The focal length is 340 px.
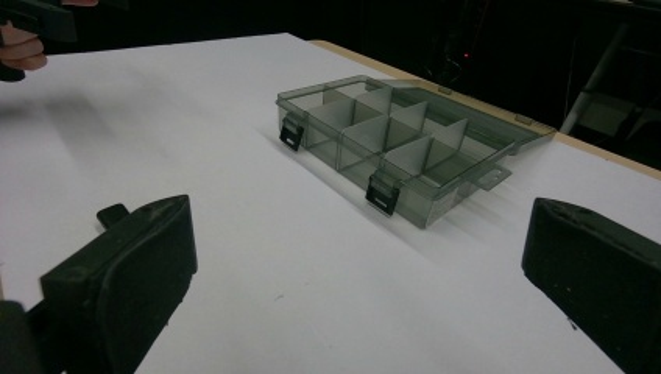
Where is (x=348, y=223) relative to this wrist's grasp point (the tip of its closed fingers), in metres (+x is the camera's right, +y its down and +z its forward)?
(0.005, 0.022, 0.149)

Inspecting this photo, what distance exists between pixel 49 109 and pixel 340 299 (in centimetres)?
38.2

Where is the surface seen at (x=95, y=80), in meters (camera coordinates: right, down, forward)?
(-0.306, -0.139, 0.439)

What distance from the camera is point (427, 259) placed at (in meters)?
0.239

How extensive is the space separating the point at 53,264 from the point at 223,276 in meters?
0.105

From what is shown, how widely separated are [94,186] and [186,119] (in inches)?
5.14

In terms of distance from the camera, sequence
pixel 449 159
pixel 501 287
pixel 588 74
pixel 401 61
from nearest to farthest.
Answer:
pixel 501 287, pixel 449 159, pixel 588 74, pixel 401 61

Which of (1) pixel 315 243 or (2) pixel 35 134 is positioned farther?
(2) pixel 35 134

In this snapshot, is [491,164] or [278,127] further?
[278,127]

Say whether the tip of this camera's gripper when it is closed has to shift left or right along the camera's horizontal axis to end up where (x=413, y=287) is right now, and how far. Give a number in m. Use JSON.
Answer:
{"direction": "right", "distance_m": 0.045}

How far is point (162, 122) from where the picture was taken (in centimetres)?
36.5

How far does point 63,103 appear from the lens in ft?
1.246

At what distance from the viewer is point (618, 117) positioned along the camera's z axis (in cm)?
129.2

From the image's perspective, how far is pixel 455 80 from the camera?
2.021 meters

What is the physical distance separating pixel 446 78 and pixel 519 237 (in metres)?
1.947

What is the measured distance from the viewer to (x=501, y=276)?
232 mm

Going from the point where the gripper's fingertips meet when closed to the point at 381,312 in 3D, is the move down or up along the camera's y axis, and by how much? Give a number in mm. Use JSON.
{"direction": "down", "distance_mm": 69}

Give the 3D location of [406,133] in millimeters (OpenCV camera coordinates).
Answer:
(71, -50, 317)

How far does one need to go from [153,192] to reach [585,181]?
0.408m

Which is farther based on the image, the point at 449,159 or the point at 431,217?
the point at 449,159

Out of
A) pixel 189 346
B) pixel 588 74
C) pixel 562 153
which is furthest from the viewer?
pixel 588 74

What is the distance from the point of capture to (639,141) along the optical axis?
1.059 metres

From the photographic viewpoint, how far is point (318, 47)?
2.123 feet

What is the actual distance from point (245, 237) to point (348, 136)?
0.401 ft

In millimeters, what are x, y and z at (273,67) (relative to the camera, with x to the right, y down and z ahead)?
(-89, -187, 534)

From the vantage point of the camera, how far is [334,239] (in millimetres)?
247

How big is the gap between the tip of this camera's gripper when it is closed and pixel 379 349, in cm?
11.0
